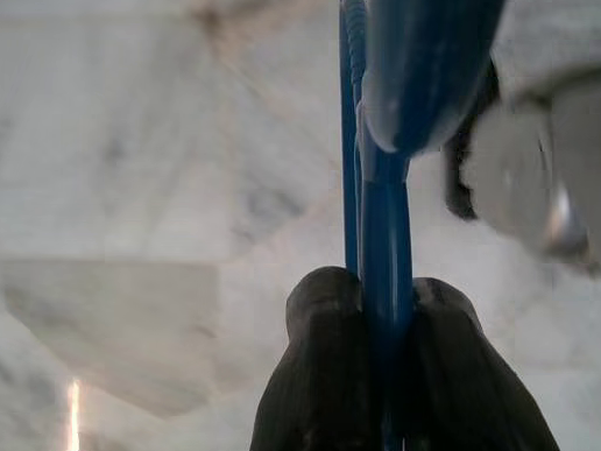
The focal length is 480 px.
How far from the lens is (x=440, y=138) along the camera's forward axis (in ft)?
0.219

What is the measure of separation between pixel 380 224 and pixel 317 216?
543mm

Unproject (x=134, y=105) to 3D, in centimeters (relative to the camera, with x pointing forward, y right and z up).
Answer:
(62.9, -21.2, 15.4)

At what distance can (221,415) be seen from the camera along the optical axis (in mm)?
737

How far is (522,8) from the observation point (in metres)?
0.525

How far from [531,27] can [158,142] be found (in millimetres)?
477

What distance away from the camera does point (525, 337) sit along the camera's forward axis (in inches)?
23.67

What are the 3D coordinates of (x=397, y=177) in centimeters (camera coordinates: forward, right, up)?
(7.6, 1.6, 0.8)

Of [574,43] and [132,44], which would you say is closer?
[574,43]

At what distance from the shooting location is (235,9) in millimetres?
580

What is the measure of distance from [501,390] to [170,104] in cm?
61.6

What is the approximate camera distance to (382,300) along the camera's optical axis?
76 mm

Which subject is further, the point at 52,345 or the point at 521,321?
the point at 52,345

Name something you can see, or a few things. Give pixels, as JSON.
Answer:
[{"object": "blue hanger", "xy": [387, 197]}]

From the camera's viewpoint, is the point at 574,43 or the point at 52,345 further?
the point at 52,345

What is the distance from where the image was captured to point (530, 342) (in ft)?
1.973

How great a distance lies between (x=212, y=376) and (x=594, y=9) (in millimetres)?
690

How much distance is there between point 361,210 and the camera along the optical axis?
7.9cm
